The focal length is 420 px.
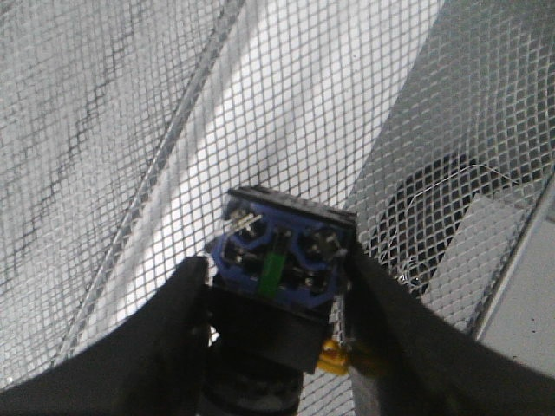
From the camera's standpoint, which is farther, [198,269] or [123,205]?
[123,205]

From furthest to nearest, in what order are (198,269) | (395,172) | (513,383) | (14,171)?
1. (395,172)
2. (14,171)
3. (198,269)
4. (513,383)

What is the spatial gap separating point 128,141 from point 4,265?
0.302 ft

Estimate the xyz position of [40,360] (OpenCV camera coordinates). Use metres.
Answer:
(-0.131, 0.095, 0.237)

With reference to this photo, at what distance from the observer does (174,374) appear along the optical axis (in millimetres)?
83

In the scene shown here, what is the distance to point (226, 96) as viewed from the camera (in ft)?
0.76

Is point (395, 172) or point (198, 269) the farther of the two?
point (395, 172)

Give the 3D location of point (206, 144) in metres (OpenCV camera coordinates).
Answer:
(-0.039, -0.025, 0.234)

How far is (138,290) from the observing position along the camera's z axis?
239mm

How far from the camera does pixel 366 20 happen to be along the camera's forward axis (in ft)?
0.76

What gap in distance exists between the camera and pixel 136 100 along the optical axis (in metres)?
0.23

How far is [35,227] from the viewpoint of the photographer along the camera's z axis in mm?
225

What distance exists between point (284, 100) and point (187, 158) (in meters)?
0.06

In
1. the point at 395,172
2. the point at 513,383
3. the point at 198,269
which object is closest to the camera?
the point at 513,383

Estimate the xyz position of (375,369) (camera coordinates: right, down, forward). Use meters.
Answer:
(0.020, 0.037, 0.089)

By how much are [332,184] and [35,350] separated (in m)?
0.19

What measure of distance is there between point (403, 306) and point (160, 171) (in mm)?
178

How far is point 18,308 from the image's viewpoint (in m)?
0.23

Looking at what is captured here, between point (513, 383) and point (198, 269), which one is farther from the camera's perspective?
point (198, 269)

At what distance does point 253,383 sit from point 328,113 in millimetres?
160

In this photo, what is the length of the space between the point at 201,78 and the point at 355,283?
0.538 feet

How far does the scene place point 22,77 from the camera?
0.22 meters

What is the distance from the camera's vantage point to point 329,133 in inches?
9.22
